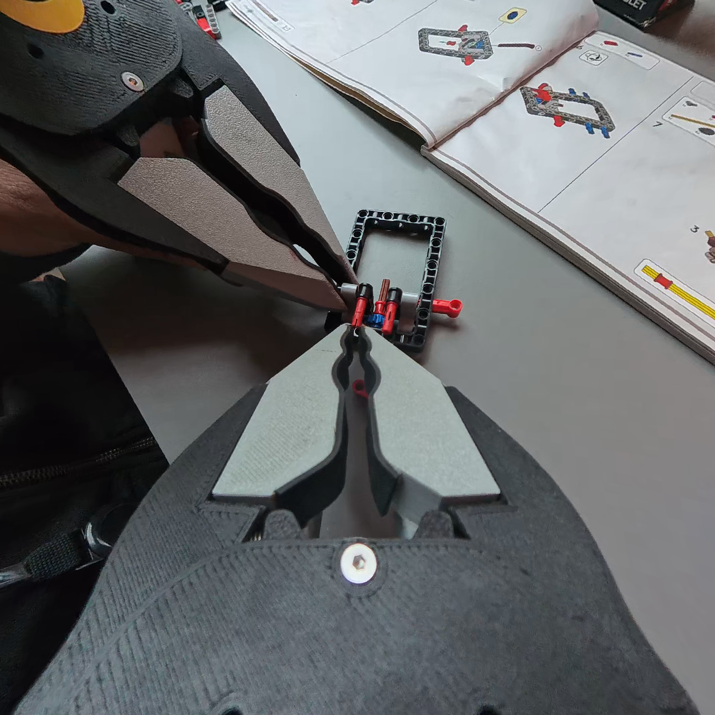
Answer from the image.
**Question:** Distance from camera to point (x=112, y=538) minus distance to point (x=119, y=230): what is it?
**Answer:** About 3.9 cm.

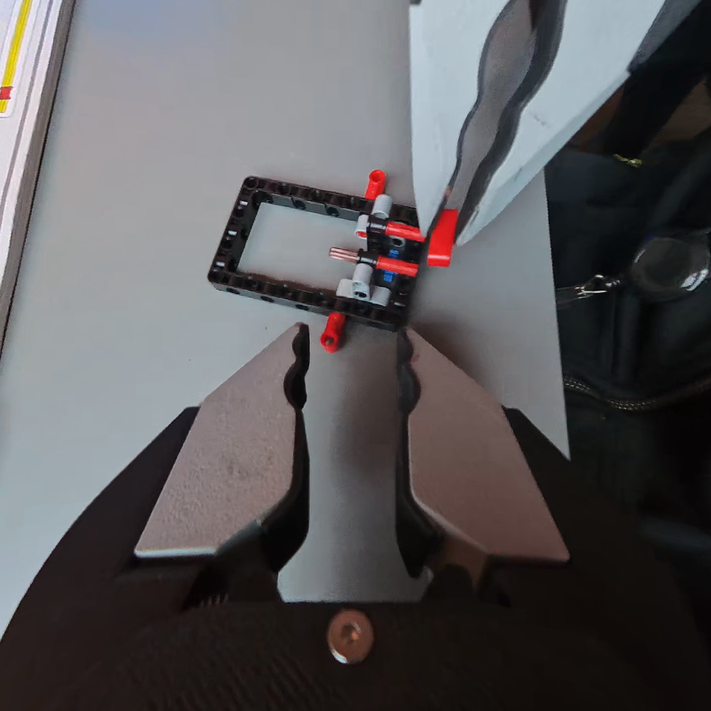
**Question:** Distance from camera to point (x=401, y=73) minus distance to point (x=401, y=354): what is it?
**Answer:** About 8.4 cm.

